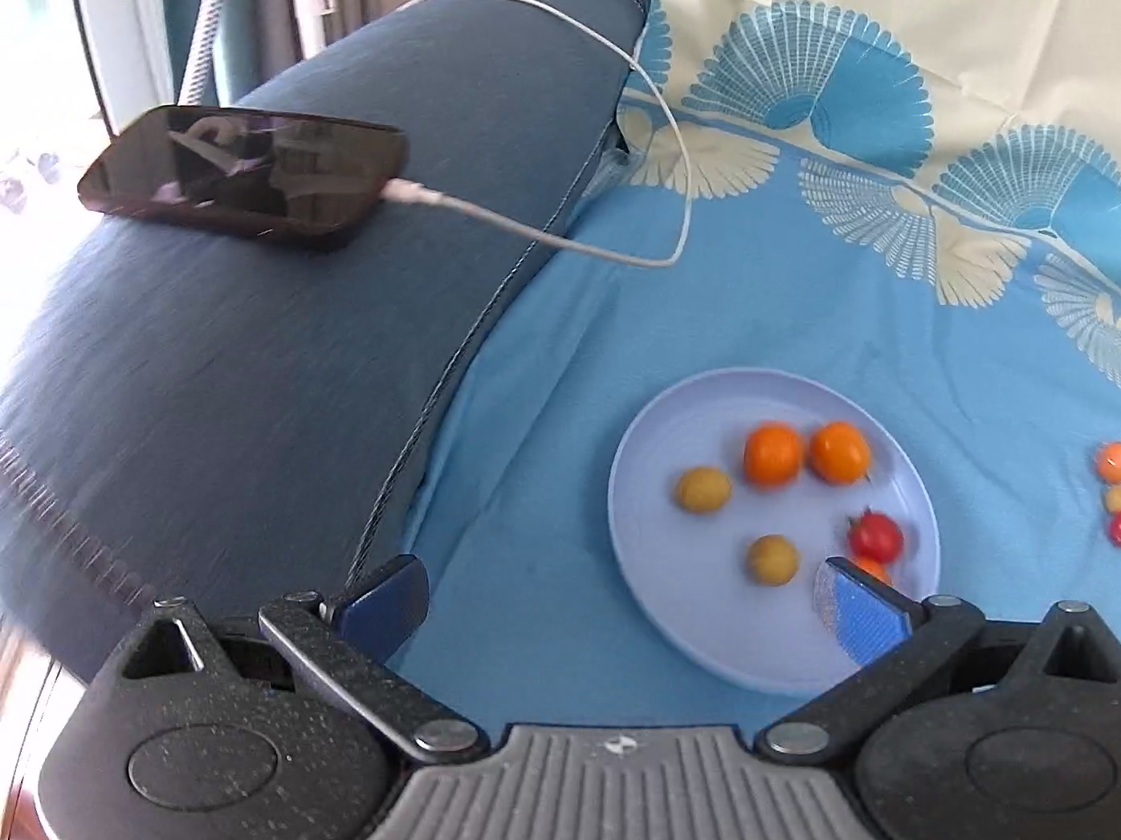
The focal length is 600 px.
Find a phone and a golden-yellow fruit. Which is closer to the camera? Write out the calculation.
Phone: pixel (247, 172), depth ≈ 18.9 cm
Golden-yellow fruit: pixel (703, 491), depth ≈ 30.5 cm
Comparison: 18.9 < 30.5
Closer: phone
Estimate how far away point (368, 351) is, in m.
0.221
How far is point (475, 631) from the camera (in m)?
0.262
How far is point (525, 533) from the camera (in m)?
0.296
